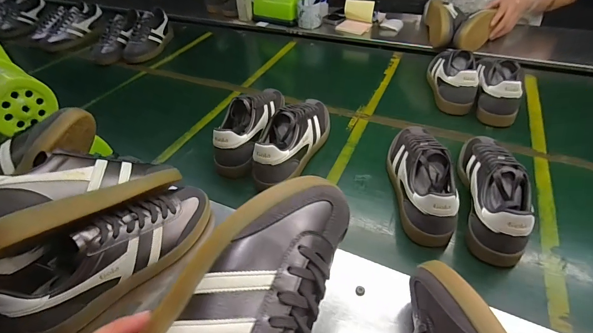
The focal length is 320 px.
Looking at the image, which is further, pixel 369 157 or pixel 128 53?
pixel 128 53

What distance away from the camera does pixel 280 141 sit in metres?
0.598

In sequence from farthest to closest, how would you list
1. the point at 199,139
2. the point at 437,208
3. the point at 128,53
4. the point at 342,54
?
the point at 342,54 → the point at 128,53 → the point at 199,139 → the point at 437,208

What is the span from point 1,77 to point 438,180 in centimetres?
66.8

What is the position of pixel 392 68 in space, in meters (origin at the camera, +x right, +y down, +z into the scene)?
(0.282, -0.287, 0.924)

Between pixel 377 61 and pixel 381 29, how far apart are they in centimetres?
11.0

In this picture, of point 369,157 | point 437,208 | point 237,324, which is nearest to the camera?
point 237,324

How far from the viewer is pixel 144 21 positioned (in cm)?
104.3

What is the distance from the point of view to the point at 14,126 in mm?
468

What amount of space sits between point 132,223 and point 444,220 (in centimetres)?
42.8

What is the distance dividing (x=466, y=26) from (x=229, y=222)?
88.6 centimetres

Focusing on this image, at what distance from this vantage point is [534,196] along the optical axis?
0.545 metres

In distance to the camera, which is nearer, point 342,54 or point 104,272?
point 104,272

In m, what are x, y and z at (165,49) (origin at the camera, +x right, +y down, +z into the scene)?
(-0.455, -0.407, 1.092)

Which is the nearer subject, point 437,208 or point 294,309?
point 294,309

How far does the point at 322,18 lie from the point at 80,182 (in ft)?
3.180

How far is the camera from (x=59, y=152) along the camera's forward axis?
1.315 feet

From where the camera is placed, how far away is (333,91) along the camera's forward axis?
122.1 cm

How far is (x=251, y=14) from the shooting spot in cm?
117.3

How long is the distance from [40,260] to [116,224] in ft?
0.357

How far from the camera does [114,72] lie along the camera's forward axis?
3.333 ft

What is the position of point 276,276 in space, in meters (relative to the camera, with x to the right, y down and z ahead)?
(-0.015, 0.083, 0.238)

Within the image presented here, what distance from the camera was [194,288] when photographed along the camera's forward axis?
0.784 ft
